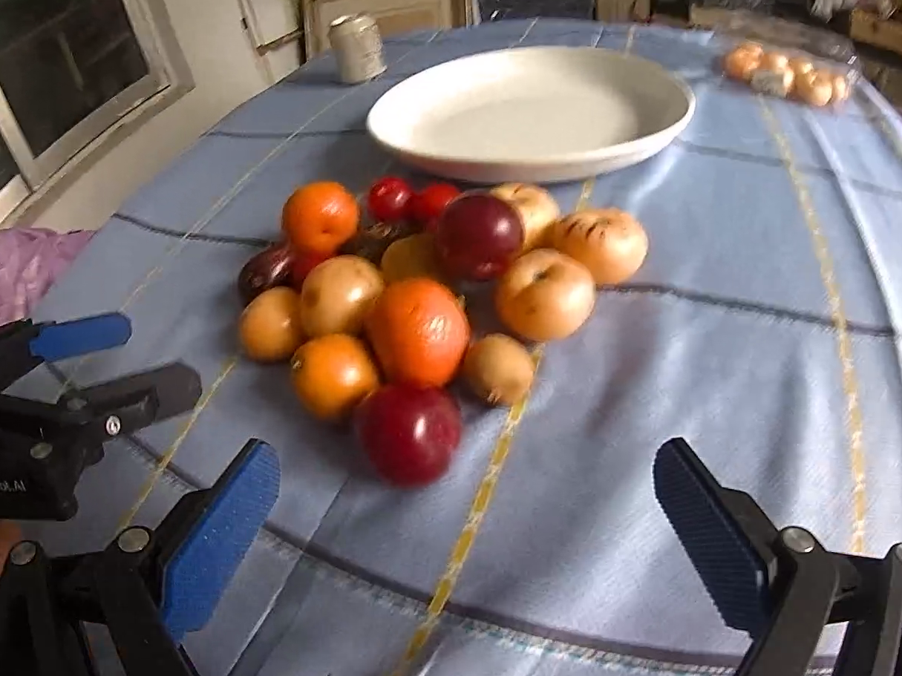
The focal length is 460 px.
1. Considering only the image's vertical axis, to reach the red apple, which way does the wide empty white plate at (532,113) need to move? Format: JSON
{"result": "down"}
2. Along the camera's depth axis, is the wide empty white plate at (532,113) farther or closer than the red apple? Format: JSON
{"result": "farther"}
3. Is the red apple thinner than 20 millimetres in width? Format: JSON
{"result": false}
